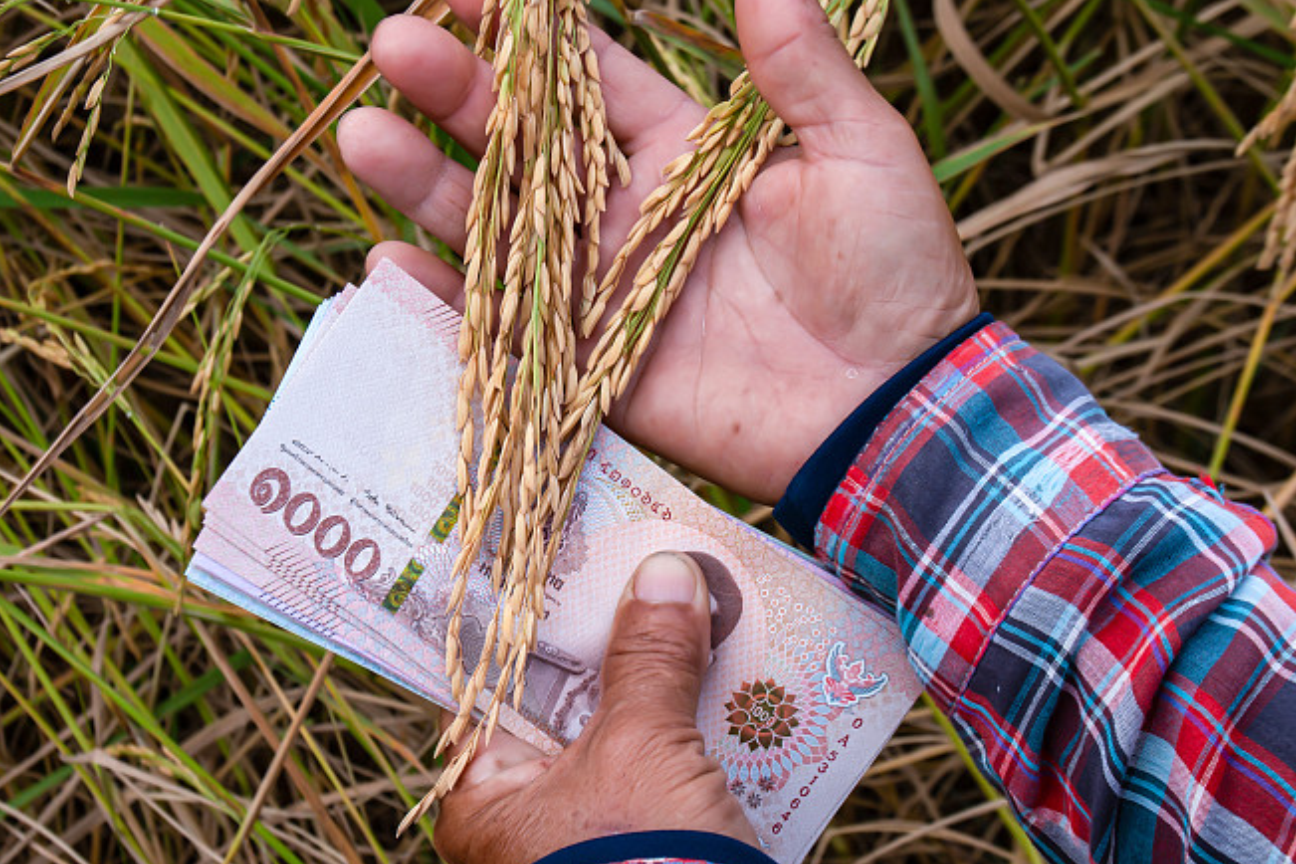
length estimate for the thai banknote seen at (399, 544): 15.5 cm
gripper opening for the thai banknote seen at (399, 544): 7.0 cm
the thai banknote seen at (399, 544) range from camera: 30.5 cm
